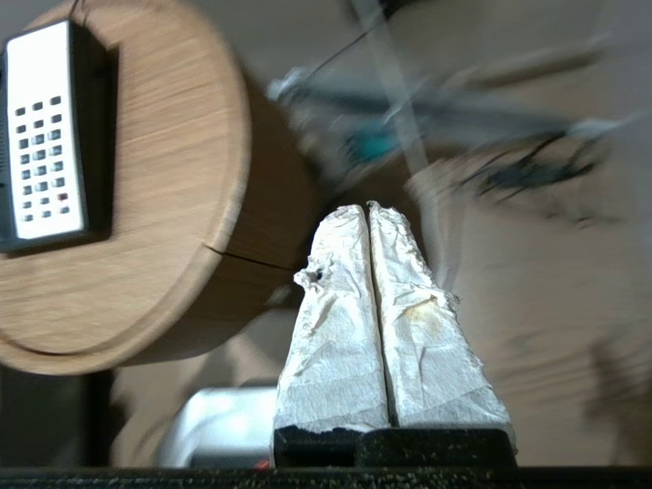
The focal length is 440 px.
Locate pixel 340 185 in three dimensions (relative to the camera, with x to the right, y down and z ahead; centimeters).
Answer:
(2.8, -11.7, 87.1)

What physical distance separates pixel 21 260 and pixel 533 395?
83.7cm

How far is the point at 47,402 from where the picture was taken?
0.905 metres

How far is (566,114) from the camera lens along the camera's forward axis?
2.666 ft

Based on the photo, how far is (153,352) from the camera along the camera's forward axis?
407 mm

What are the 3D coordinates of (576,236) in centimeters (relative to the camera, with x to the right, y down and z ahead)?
(45.9, -1.4, 79.4)

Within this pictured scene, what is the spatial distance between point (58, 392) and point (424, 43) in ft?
3.333

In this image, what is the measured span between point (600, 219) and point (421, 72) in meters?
0.424

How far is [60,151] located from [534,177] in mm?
780

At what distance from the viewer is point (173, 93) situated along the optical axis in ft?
1.261

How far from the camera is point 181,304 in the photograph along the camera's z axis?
14.73 inches

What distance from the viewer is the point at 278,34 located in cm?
72.0

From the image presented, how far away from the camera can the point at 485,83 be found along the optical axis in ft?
2.807

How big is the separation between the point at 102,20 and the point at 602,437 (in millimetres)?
962

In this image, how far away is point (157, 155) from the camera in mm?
392

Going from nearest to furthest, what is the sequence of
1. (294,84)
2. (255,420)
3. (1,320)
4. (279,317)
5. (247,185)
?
(247,185) → (1,320) → (255,420) → (294,84) → (279,317)

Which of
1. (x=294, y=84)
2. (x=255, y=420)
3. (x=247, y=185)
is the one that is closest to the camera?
(x=247, y=185)

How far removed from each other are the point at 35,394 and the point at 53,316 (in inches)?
24.06

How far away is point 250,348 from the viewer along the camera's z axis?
39.32 inches

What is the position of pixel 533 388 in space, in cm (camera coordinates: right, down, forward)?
(39.0, 27.2, 81.2)

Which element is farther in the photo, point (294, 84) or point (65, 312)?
point (294, 84)

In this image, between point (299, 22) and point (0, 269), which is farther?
point (299, 22)
